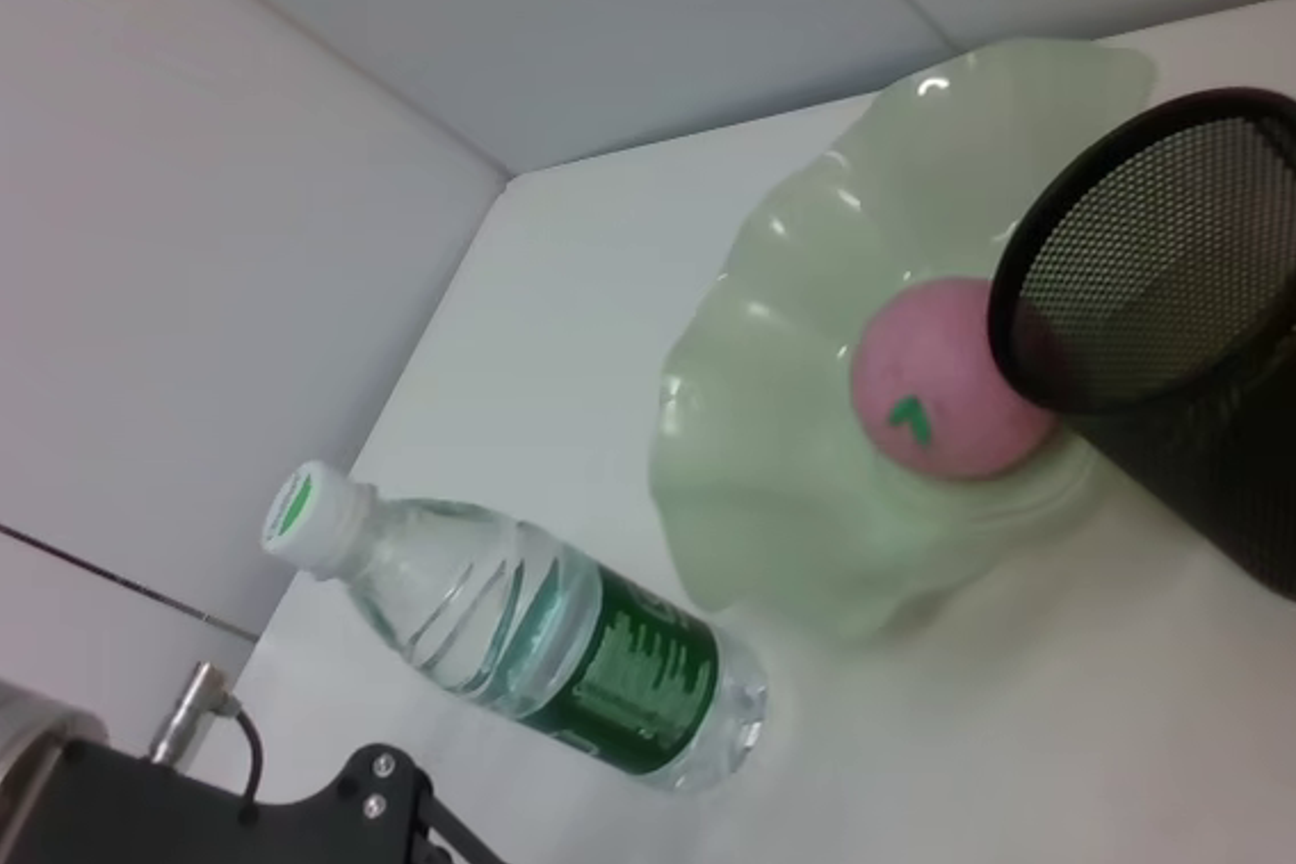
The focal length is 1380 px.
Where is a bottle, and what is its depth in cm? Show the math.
Position in the image: (493, 607)
Edges: (282, 492), (746, 750)
Span in pixels = sqrt((746 - 282)^2 + (750 - 492)^2) = 531 px
Real span: about 17.7 cm
Distance = focal length * real span / span in pixels = 1380 * 17.7 / 531 = 46.0 cm
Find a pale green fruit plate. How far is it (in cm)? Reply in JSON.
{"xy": [792, 518], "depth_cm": 48.5}
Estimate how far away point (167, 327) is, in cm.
84.2
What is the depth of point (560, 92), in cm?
78.4
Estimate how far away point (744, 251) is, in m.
0.532
